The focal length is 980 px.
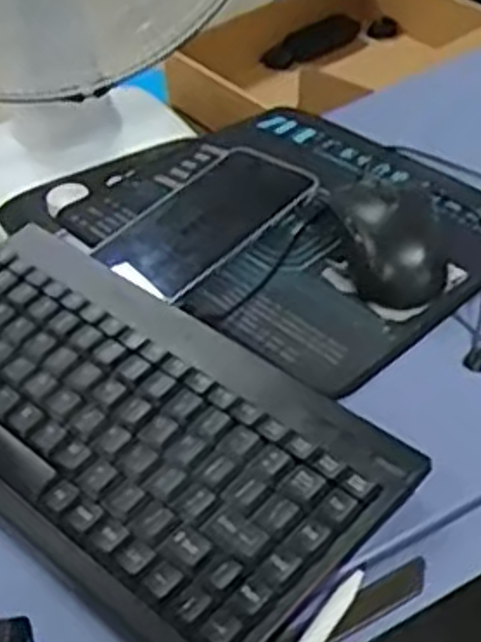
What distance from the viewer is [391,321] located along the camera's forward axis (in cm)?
56.4

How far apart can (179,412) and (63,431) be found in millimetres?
58

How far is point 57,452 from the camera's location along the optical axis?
47.3 cm

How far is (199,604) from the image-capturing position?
410 millimetres

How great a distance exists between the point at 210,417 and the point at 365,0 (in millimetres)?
1111

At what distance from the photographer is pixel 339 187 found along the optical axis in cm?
64.3

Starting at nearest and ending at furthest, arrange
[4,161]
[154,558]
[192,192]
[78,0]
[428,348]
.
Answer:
[154,558] → [428,348] → [192,192] → [78,0] → [4,161]

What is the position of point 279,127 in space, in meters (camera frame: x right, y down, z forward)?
(0.028, -0.142, 0.718)

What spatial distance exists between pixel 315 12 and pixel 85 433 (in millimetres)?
1079

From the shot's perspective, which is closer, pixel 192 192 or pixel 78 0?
pixel 192 192

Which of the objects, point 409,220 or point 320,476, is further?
point 409,220

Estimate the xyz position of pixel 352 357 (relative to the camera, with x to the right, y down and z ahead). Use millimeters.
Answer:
(61, 20, 543)

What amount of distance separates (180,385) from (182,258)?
0.401ft

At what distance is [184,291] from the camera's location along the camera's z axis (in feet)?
1.89

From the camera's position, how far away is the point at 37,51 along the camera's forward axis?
1.00 m

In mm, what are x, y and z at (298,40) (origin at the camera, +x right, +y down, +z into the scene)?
(84, -408, 1422)

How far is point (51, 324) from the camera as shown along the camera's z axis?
53.6cm

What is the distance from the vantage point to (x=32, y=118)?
3.429 ft

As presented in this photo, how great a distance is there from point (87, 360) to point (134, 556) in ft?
0.40

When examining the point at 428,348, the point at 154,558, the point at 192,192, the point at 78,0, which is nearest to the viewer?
the point at 154,558

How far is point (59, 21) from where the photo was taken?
3.280 ft

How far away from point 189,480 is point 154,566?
4.7 cm

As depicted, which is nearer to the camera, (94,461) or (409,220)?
(94,461)
